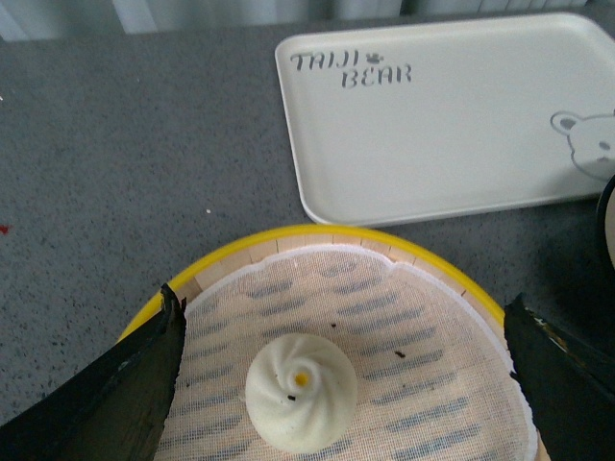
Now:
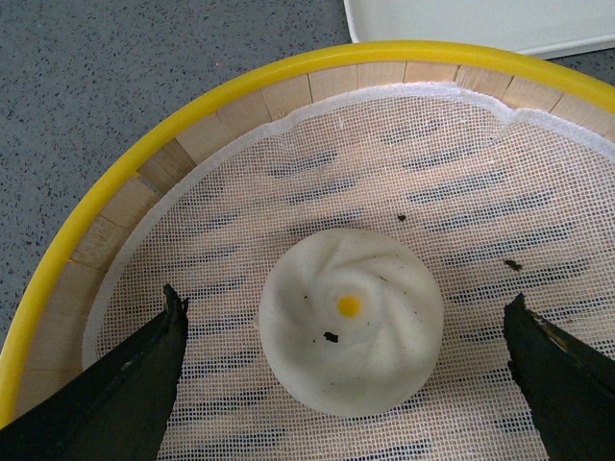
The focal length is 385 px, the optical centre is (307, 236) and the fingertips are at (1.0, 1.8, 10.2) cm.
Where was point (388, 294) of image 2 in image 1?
[323, 372]
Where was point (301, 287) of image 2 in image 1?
[273, 370]
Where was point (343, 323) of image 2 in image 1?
[298, 389]
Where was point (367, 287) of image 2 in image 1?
[311, 368]
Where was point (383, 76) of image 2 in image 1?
[320, 240]
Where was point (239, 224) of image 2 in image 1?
[228, 330]
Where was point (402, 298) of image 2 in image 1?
[331, 375]
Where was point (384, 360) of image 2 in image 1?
[322, 412]
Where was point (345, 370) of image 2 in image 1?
[299, 418]
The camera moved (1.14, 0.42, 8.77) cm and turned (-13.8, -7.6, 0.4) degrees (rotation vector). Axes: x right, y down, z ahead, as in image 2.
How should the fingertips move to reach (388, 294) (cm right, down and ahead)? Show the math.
Match in image 1: (323, 372)
Lens distortion: small, but the parallax is too slight for a reliable depth
Depth by eye ≈ 10.5 cm
Right of the camera = (x - centre x) * depth / focal length = (388 - 307) * 10.5 / 385 = 2.2 cm
Down from the camera = (y - centre y) * depth / focal length = (294 - 236) * 10.5 / 385 = 1.6 cm
Offset = (right, down, depth) - fingertips = (2.2, 1.6, 10.5) - (1.0, 1.8, 10.2) = (1.2, -0.2, 0.3) cm
Would closing now pinch that exact spot? yes
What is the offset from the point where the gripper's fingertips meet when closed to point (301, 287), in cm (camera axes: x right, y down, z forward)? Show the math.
Match in image 1: (273, 370)
Lens distortion: small
With the camera's turn undone = (273, 370) rotated by (13.8, 7.6, -0.4) degrees = (325, 272)
Shift in x = 325 - 301 = 24 px
Pixels from centre = 325 - 307 = 18 px
Depth = (focal length * move right - pixels from centre * move ahead) / shift = (385 * 1.14 - 18 * 8.77) / 24 = (438.9 - 157.86) / 24 = 281.04 / 24 = 11.7 cm
Right of the camera = (x - centre x) * depth / focal length = (301 - 307) * 11.7 / 385 = -0.2 cm
Down from the camera = (y - centre y) * depth / focal length = (287 - 236) * 11.7 / 385 = 1.5 cm
Offset = (right, down, depth) - fingertips = (-0.2, 1.5, 11.7) - (1.0, 1.8, 10.2) = (-1.2, -0.3, 1.5) cm
Would closing now pinch that exact spot? maybe
